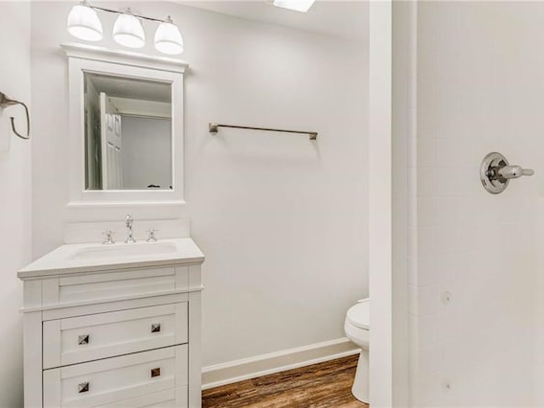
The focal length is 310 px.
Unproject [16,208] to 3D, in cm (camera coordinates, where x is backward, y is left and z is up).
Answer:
(-147, 121, -2)

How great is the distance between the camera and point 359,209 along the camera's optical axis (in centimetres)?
231

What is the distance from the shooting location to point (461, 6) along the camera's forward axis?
3.43 ft

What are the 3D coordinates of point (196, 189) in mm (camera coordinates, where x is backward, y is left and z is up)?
(-1868, 450, 89)

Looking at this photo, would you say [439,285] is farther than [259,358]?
No

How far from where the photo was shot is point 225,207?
1.93 meters

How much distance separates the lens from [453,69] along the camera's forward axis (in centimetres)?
104

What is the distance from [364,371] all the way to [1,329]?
1.77m

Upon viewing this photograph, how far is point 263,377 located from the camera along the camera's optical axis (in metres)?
1.99

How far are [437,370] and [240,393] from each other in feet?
4.04

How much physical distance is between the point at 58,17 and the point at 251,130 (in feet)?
3.77

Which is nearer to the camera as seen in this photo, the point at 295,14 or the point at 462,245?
the point at 462,245

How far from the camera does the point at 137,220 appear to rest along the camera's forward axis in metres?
1.74

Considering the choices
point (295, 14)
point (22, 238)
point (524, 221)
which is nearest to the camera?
point (524, 221)

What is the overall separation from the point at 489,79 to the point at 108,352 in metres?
1.78

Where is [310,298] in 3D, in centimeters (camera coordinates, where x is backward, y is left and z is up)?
(-217, -27, -65)

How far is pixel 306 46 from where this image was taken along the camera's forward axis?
2.12 metres

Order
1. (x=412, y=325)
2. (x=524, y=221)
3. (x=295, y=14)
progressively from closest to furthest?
(x=412, y=325)
(x=524, y=221)
(x=295, y=14)

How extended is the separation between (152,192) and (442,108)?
1.47 m

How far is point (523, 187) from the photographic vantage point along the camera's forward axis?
1.20m

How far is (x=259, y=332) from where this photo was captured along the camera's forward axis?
2031 mm

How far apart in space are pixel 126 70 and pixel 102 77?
13cm

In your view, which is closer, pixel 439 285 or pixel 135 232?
pixel 439 285
